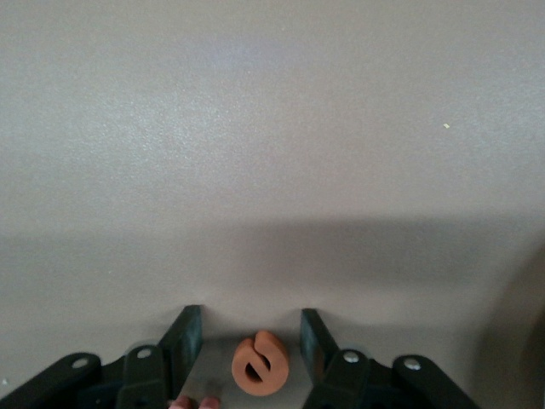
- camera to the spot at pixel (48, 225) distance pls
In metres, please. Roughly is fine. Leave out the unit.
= 0.16
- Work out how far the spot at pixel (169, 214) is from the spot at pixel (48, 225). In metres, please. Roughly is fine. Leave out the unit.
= 0.06
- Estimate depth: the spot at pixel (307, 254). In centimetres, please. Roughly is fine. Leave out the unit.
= 15
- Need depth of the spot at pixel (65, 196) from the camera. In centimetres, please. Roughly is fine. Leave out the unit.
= 15
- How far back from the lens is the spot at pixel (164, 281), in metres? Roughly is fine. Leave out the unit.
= 0.15
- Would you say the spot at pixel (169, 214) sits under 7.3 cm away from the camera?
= No
